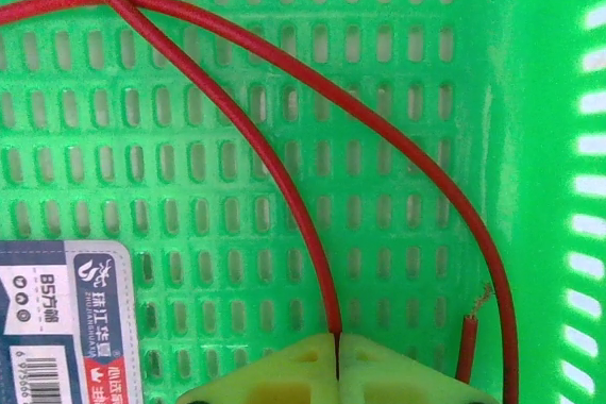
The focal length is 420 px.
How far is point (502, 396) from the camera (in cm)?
10.0
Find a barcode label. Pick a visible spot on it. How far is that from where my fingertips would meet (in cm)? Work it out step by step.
Where the fingertips would meet: pixel (337, 356), depth ~ 9.4 cm
Barcode label: pixel (39, 366), depth ~ 9.5 cm
Ahead = object depth - fingertip depth = 9.5 - 9.4 = 0.1 cm
Right of the fingertips ~ -6.8 cm
Down from the fingertips ~ 0.3 cm
Total distance = sqrt(ahead**2 + right**2 + down**2) = sqrt(0.1**2 + (-6.8)**2 + 0.3**2) = 6.8 cm
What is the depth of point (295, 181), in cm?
9.1
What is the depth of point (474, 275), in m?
0.095
